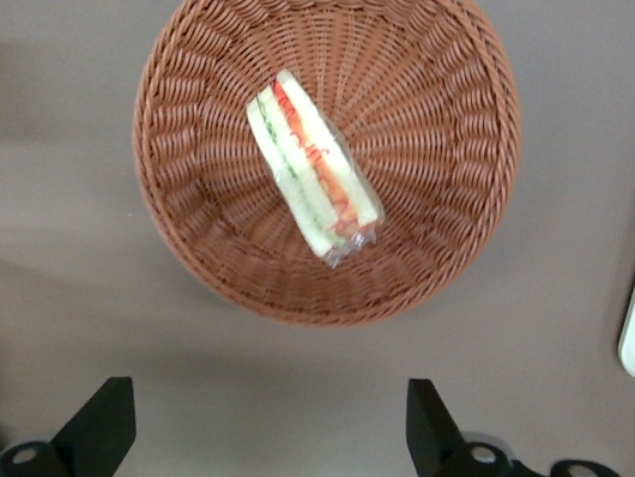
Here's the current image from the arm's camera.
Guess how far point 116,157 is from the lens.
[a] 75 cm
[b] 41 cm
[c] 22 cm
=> b
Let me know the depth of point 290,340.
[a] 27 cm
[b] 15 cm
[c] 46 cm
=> c
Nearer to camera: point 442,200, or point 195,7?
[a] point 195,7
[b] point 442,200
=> a
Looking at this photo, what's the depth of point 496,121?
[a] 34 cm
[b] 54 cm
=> a
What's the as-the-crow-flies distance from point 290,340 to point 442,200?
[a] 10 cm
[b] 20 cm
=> b
